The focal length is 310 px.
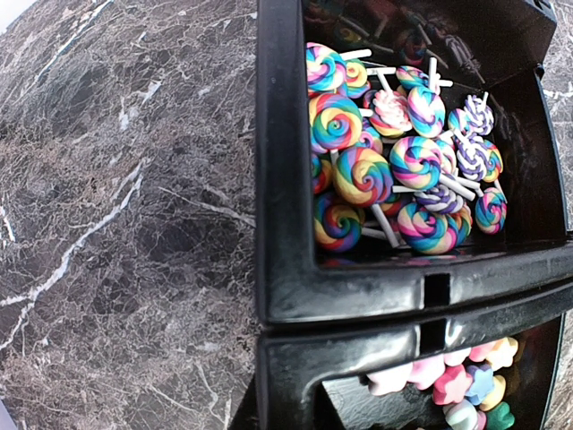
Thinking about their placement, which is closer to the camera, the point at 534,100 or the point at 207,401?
the point at 534,100

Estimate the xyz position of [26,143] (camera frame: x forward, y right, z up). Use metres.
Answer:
(0.201, -0.222, 0.064)

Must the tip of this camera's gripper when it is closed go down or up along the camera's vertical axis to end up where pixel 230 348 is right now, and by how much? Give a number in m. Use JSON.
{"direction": "down", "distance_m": 0.030}

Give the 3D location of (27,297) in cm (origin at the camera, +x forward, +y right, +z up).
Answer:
(19.2, -21.2, -6.9)

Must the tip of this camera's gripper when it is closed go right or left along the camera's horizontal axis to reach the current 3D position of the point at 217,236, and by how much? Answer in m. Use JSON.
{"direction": "left", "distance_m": 0.040}

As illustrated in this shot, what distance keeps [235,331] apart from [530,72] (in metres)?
0.239

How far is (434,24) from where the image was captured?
0.379 feet

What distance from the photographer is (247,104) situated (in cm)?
19.1

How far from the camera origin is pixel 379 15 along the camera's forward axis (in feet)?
0.385

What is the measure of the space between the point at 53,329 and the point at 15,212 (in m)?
0.105

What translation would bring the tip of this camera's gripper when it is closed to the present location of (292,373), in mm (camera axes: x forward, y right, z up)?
(-38, 0, 24)

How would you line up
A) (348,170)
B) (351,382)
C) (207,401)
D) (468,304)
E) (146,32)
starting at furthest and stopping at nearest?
(146,32)
(207,401)
(351,382)
(348,170)
(468,304)

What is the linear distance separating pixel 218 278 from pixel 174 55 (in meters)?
0.162

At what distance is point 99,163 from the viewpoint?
19.5 centimetres

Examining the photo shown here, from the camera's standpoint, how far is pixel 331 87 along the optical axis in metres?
0.122

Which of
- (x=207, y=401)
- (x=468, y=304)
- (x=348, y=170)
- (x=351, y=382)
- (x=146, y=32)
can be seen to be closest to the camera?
(x=468, y=304)

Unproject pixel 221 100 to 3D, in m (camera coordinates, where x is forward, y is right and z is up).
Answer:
(0.192, -0.038, 0.077)

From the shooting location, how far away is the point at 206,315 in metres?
0.184

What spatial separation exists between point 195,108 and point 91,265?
13.3 centimetres

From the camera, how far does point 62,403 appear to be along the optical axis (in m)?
0.185

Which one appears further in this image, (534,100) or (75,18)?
(75,18)

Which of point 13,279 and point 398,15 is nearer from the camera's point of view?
point 398,15

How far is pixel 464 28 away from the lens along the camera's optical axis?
0.369 ft

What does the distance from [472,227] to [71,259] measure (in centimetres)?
26.6

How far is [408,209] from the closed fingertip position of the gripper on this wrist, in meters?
0.091

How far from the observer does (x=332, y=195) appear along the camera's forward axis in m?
0.123

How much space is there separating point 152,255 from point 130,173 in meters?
0.059
